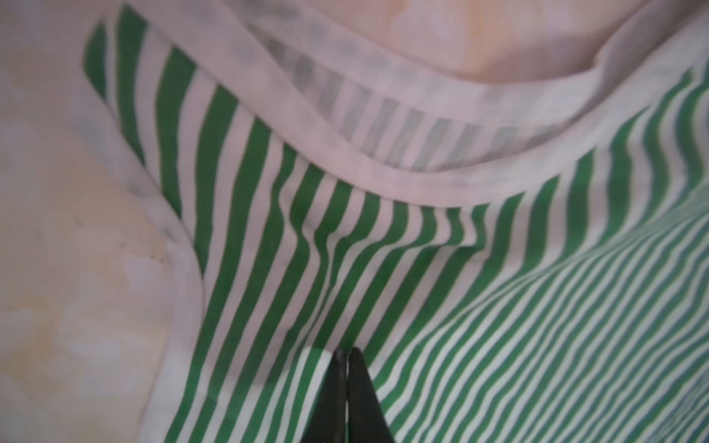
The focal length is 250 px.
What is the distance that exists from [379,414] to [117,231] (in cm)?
9.5

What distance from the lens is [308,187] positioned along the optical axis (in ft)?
0.276

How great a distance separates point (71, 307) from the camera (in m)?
0.086

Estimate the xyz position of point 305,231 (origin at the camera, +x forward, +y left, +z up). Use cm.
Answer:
(8.9, 1.5, -0.4)

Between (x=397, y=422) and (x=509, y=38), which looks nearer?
(x=509, y=38)

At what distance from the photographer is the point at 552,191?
0.088 meters

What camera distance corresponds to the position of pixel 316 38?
72mm

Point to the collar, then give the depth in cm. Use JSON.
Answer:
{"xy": [383, 180], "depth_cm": 8.4}

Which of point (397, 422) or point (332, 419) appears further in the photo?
point (397, 422)

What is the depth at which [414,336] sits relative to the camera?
0.105 metres

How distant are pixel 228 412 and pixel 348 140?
0.384ft

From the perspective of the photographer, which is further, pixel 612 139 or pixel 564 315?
pixel 564 315

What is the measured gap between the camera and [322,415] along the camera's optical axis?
6.3 cm

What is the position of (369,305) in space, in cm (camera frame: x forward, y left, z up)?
(10.0, -0.9, -3.2)

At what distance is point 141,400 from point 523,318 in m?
0.163

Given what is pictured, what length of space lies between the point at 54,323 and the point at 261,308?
0.071m

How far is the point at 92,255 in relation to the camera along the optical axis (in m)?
0.082

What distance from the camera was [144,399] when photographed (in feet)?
0.328
